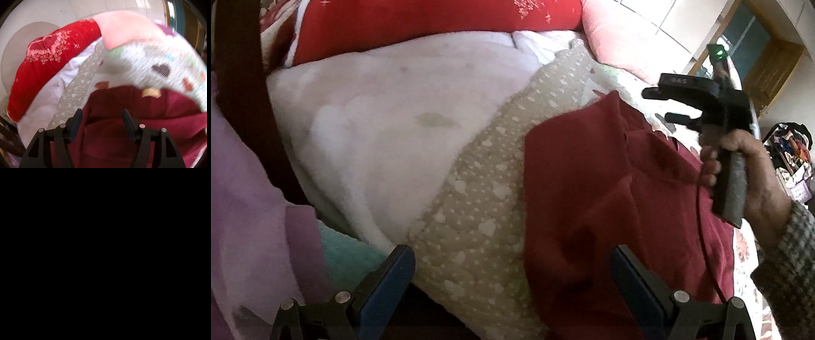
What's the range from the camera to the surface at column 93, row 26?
16.3 inches
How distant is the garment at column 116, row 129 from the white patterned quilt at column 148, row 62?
9.8 inches
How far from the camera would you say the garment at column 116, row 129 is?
5.1 inches
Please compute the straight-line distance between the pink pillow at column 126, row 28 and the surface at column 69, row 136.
16.7 inches
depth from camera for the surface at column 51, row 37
13.1 inches
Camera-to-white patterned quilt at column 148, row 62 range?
9.4 inches
